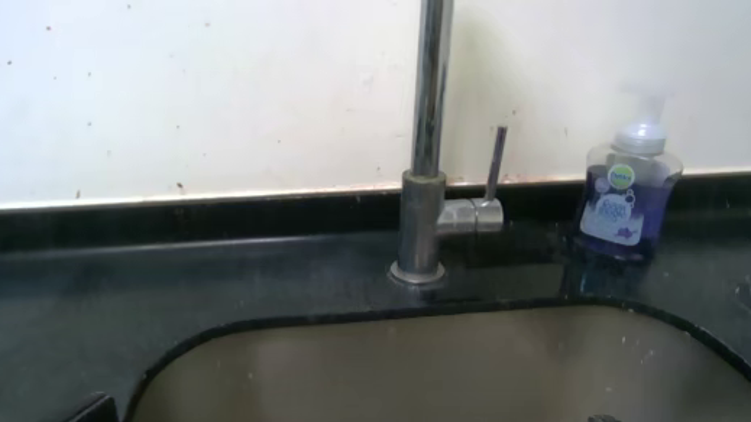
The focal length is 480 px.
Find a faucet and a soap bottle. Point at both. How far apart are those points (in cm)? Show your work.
Faucet: pixel (434, 217), depth ≈ 41.2 cm
Soap bottle: pixel (634, 172), depth ≈ 44.5 cm
Gap across the image ≈ 20.1 cm
Depth gap = 44.5 − 41.2 = 3.3 cm
Distance = √(gap across the image² + depth gap²) = √(20.1² + 3.3²) = 20.4 cm
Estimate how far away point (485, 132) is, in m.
0.50
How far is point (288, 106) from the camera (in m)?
0.46
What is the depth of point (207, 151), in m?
0.47
